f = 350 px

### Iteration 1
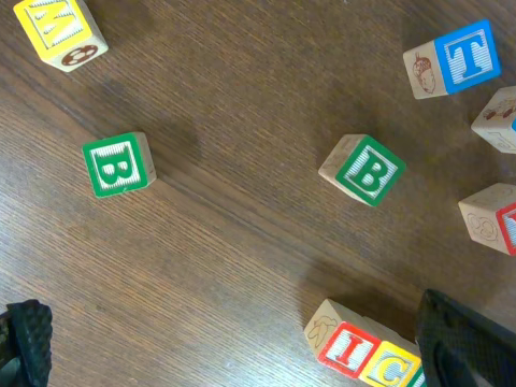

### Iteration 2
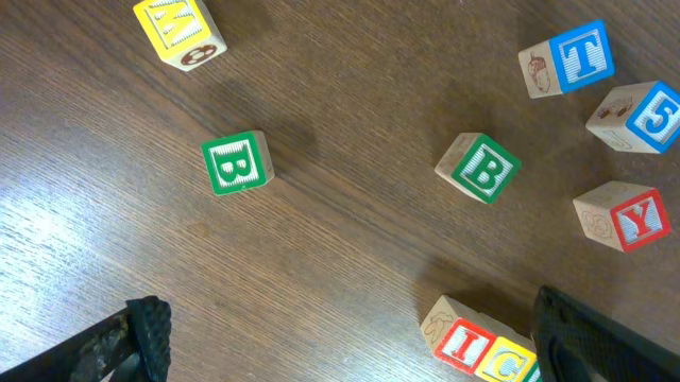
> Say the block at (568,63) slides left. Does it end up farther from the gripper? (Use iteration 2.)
no
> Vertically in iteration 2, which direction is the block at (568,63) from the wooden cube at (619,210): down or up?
up
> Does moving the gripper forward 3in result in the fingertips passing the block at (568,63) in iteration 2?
no
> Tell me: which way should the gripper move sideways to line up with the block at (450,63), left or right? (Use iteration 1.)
right
